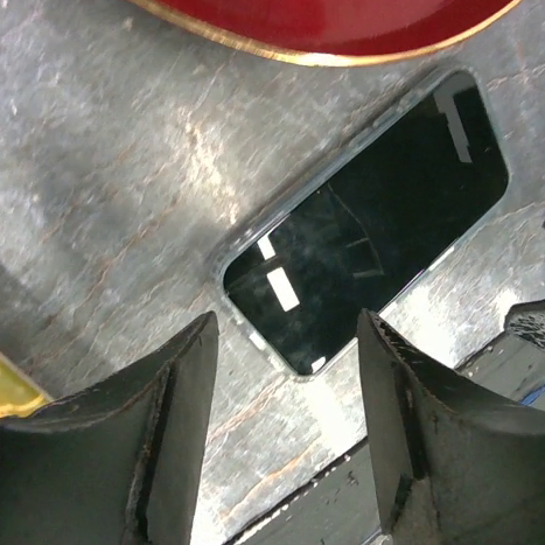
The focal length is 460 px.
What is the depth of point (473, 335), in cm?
26.5
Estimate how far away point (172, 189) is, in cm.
16.7
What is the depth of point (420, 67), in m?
0.20
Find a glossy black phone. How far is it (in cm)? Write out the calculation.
Pixel: (368, 230)
Opposite edges: (257, 332), (492, 129)
Size in pixels = sqrt((492 - 257)^2 + (332 - 129)^2) = 311 px
Physical size ≈ 14.4 cm
Distance from the camera = focal length * physical size / size in pixels = 460 * 14.4 / 311 = 21.3 cm
